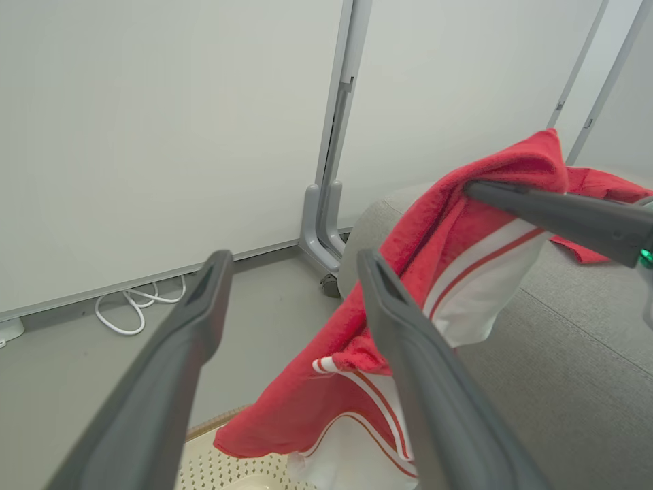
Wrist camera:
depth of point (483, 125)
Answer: 115.0cm
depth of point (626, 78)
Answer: 114.8cm
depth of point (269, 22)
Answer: 59.0cm
